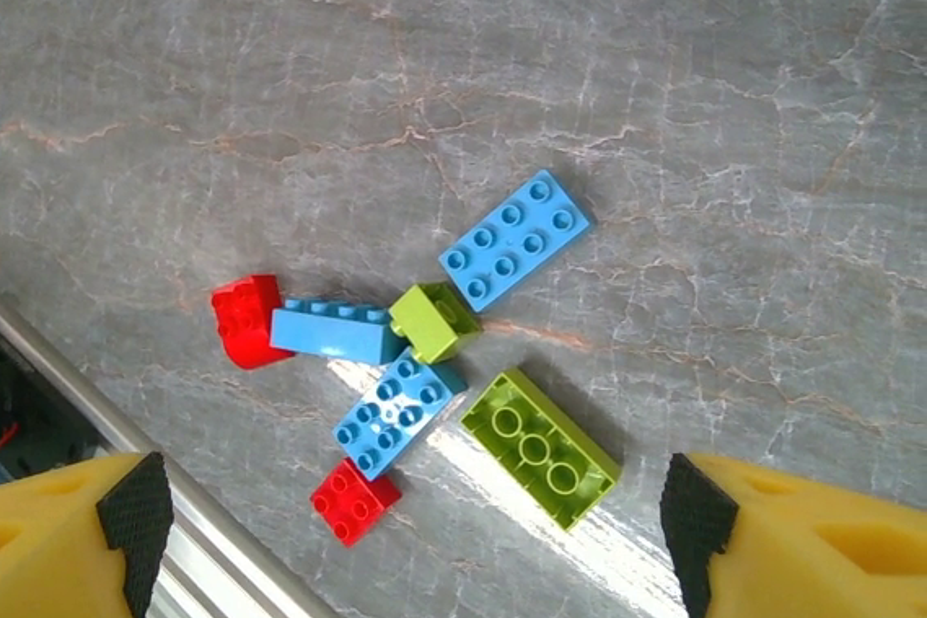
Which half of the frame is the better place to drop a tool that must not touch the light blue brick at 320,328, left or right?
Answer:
right
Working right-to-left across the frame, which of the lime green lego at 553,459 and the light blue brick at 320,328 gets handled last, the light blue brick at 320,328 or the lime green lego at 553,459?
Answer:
the light blue brick
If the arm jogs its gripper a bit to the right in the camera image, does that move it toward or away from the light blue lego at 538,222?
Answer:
toward
